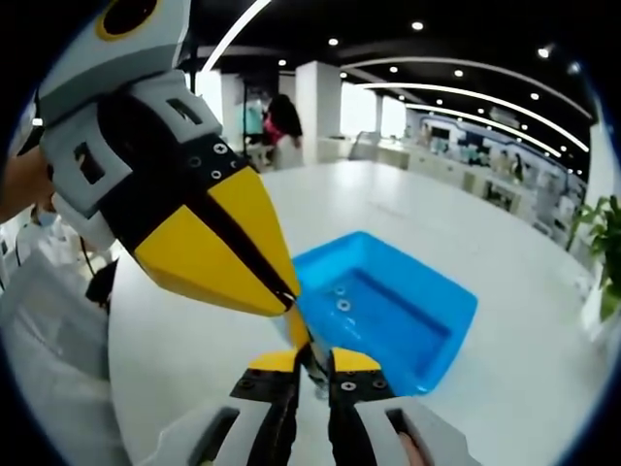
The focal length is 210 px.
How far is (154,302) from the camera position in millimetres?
211

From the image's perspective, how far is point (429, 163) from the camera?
7.080 ft

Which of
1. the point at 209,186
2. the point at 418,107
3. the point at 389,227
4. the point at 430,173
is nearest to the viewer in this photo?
the point at 209,186

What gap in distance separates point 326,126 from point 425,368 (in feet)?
13.848

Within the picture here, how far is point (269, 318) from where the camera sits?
0.690 ft

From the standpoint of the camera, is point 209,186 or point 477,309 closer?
point 209,186

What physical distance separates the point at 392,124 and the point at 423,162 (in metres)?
3.151

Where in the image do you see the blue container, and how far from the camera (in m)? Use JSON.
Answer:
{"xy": [408, 325], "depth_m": 0.197}

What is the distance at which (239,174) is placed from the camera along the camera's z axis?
0.067 meters

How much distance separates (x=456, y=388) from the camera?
12.6 cm

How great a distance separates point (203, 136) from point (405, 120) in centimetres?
617.0

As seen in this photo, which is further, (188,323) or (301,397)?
(188,323)

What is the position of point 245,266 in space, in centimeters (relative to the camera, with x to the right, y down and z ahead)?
(-2.1, 0.6, 6.1)

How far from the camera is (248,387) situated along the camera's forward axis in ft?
0.206

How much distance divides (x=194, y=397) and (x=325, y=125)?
4.251 m

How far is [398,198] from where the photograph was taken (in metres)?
0.556

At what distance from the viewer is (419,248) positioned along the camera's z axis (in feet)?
1.100

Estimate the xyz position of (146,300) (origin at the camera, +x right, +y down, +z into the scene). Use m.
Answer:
(-0.236, 0.076, 0.211)
